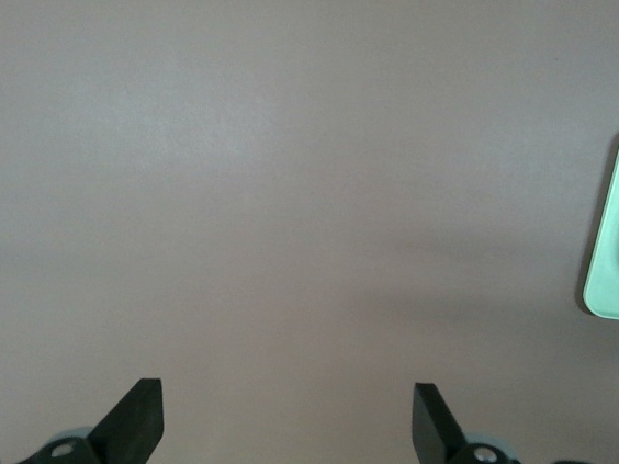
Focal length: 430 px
camera-to-spot at pixel (428, 113) distance ... 56 cm
sensor-to-spot at pixel (302, 85) distance ... 56 cm
the spot at pixel (454, 332) camera range ... 60 cm
measured depth of the spot at pixel (310, 61) ... 56 cm
the spot at pixel (312, 132) camera distance ... 57 cm
Euclidean distance the spot at pixel (454, 332) to the spot at pixel (171, 67) ... 53 cm
3D distance between the spot at pixel (302, 85) and the spot at pixel (428, 113) ... 17 cm
